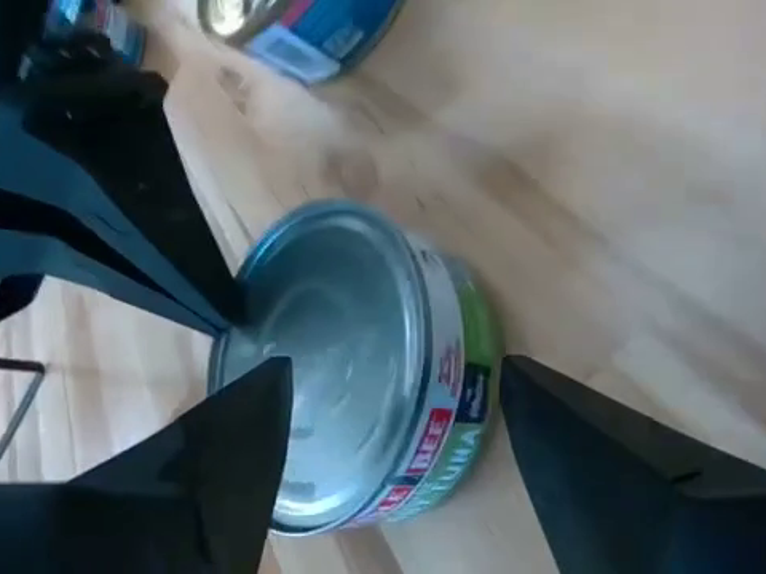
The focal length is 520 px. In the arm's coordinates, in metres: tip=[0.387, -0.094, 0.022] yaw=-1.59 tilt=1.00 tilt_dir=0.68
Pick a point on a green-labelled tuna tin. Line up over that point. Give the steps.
Green-labelled tuna tin: at (369, 308)
Going straight down, the gripper lands at: (405, 381)
Gap right in the image ≈ -0.010 m
Gap up in the image ≈ 0.019 m
Image right, in the arm's axes = (cos(yaw), sin(yaw)) = (cos(-1.59), sin(-1.59)) = (-0.019, -1.000)
Image up, in the arm's axes = (-sin(yaw), cos(yaw)) = (1.000, -0.019)
Move = gap right * image right + gap up * image up = -0.010 * (-0.019, -1.000) + 0.019 * (1.000, -0.019) = (0.019, 0.010) m
Goal = tip + move = (0.387, -0.094) + (0.019, 0.010) = (0.406, -0.084) m
Length of the move = sqrt(0.019^2 + 0.010^2) = 0.021 m
Lined up already (within 0.02 m)? 0.021 >= 0.02, so no
